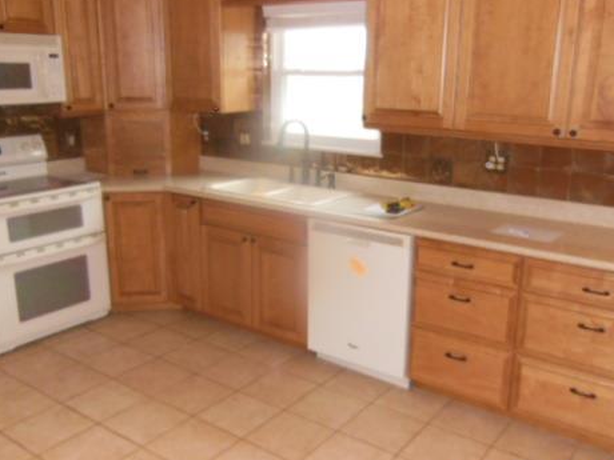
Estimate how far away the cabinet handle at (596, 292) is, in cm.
251.7
